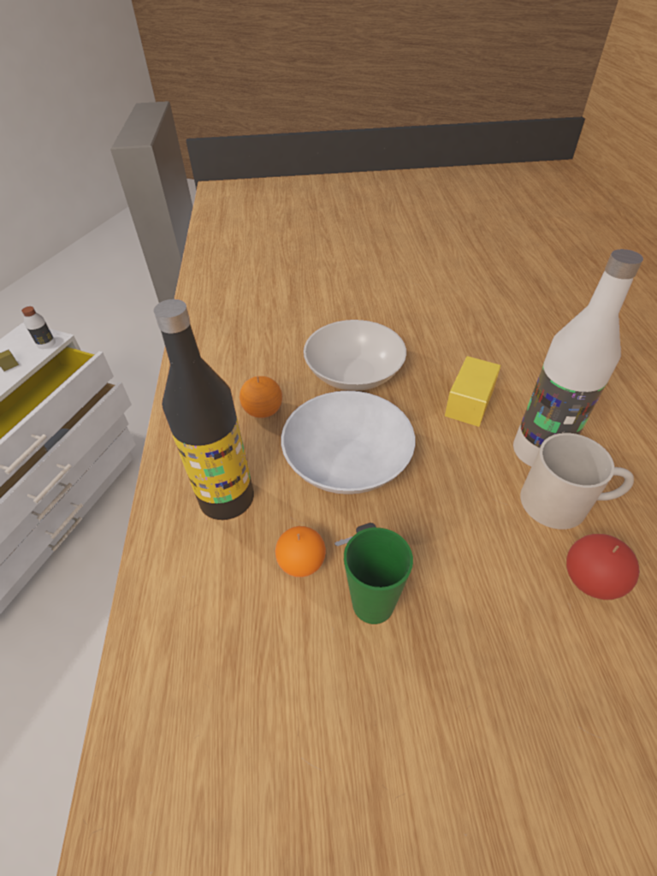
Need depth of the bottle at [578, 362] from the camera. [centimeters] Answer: 57.1
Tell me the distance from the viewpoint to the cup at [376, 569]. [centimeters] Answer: 57.0
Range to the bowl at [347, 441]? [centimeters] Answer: 74.5
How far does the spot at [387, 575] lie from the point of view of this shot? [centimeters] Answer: 56.8
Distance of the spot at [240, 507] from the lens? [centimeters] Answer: 65.8
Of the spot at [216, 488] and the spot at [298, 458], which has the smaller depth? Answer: spot at [216, 488]
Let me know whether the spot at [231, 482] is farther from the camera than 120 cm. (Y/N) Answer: N
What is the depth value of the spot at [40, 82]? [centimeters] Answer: 244.8
